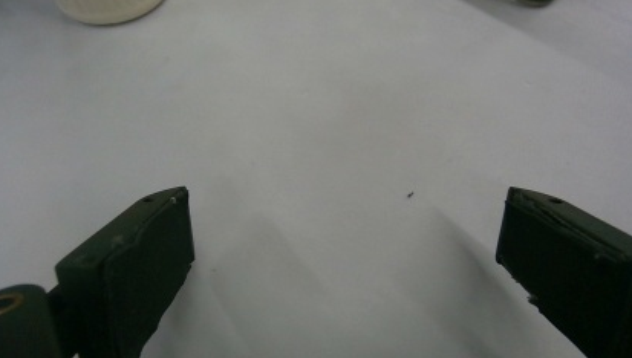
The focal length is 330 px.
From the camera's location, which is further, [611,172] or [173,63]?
[173,63]

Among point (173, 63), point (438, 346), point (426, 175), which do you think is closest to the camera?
point (438, 346)

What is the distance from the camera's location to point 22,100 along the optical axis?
13.9 centimetres

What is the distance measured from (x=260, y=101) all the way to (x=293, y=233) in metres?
0.058

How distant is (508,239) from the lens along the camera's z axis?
0.082 metres

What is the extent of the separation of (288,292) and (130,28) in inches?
5.78

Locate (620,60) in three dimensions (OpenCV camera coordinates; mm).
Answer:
(135, -52, 147)

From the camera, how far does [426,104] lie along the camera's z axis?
0.444 ft

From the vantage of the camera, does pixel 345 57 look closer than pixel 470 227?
No

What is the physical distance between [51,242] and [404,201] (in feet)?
0.394

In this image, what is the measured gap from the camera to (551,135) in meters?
0.128

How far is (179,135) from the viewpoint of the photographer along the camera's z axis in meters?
0.129

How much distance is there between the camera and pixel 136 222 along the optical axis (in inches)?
2.64

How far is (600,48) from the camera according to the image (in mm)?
151

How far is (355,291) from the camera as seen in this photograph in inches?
4.01

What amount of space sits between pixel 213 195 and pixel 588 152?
0.140m

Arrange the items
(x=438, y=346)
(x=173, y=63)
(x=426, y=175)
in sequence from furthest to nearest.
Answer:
(x=173, y=63), (x=426, y=175), (x=438, y=346)

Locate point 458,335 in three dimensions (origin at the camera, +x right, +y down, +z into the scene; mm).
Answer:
(41, 46, 96)

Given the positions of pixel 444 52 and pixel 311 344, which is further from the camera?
pixel 444 52

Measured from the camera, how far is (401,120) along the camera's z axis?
0.132 meters

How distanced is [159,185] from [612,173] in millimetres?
164

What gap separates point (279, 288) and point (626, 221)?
0.118 m

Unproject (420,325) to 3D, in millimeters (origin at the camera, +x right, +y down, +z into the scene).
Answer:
(31, 43, 97)
